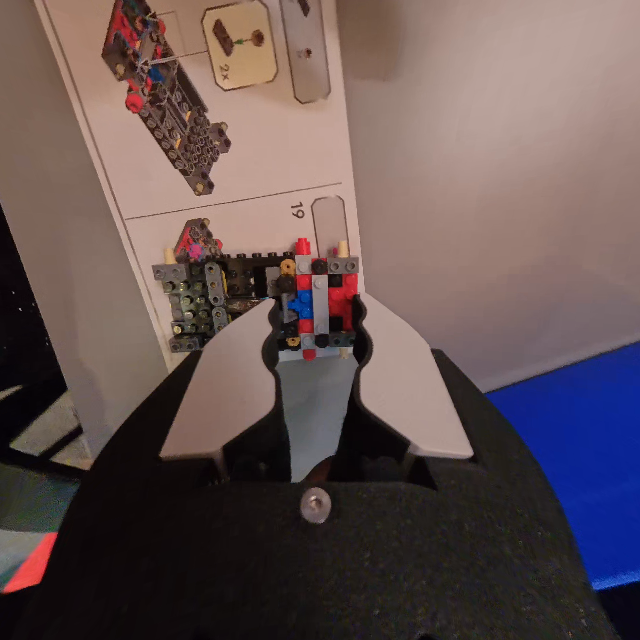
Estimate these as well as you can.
Q: Can you see whether the surface at (311,37) or the surface at (70,342) is farther from the camera? Answer in a sentence.
A: The surface at (70,342) is deeper.
Q: how far away is the surface at (493,12) from the surface at (311,37)
Round it. Tell me briefly.
A: approx 8 cm
Q: What's the camera depth reading for the surface at (17,179)? Round it. Tell me briefly.
A: About 14 cm from the camera.
Q: What distance separates the surface at (623,76) from the camera? Round it. Answer in a sentence.
A: I'd estimate 12 cm.
